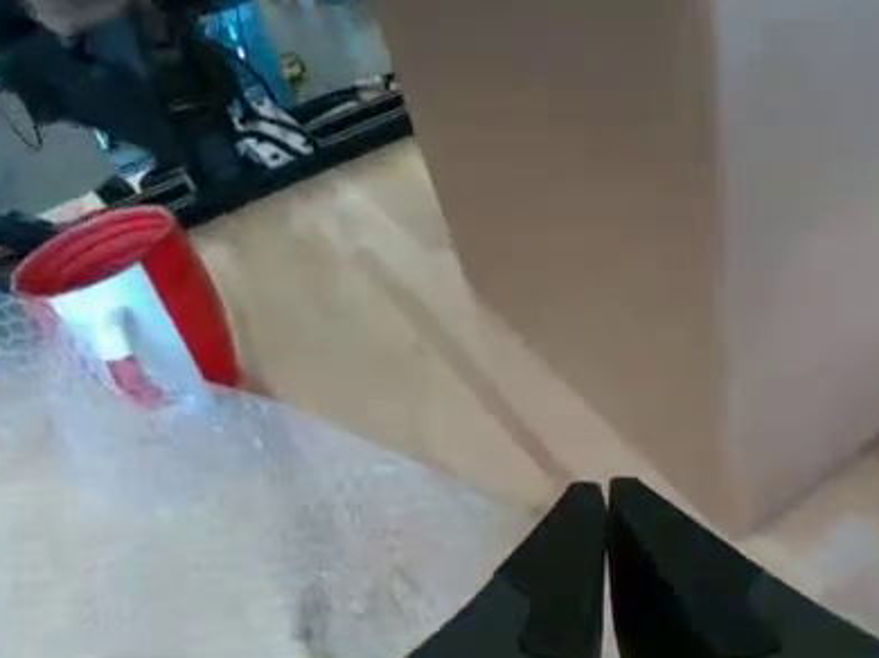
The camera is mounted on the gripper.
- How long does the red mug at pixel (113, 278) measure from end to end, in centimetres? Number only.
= 10.8
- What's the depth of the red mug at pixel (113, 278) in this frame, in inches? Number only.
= 14.3
